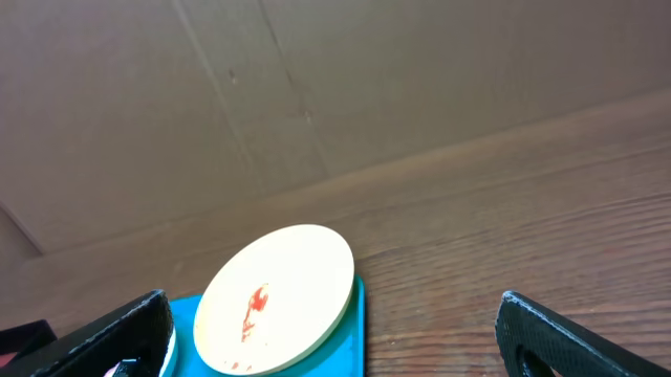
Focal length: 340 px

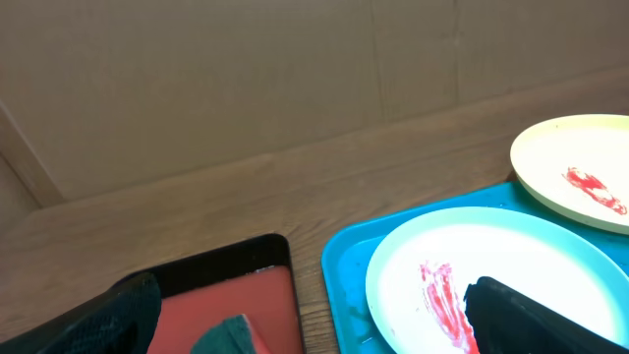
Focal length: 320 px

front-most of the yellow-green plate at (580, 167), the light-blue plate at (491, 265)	light-blue plate
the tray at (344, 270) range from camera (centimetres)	31.7
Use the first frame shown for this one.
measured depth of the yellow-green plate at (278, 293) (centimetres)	38.4
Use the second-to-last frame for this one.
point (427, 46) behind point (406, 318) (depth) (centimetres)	22.4
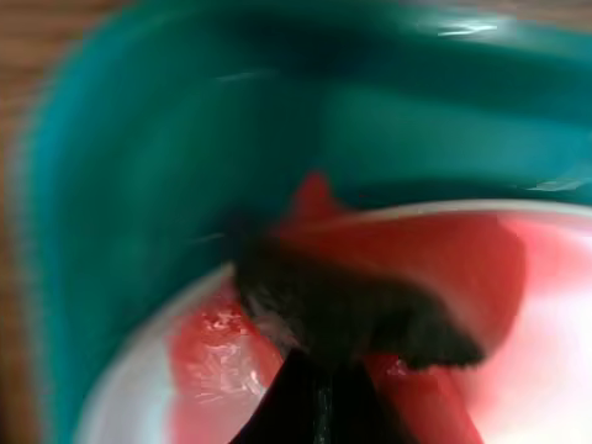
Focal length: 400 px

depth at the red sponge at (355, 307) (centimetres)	9.6
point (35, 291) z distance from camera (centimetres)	11.2
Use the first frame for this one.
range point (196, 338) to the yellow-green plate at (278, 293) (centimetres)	9.4
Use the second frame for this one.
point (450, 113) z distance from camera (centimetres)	59.4
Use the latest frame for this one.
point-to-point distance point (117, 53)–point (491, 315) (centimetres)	10.9
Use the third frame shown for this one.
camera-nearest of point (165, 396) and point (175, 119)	point (175, 119)
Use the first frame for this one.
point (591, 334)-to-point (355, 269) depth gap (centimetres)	32.8
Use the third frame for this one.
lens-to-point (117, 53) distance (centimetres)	8.7
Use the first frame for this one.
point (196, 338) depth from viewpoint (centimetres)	34.6
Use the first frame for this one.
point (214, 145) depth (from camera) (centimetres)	66.9
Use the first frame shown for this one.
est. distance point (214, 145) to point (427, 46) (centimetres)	42.8
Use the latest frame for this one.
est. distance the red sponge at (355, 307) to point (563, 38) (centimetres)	7.1
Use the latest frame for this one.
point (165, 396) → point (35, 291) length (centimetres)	4.6
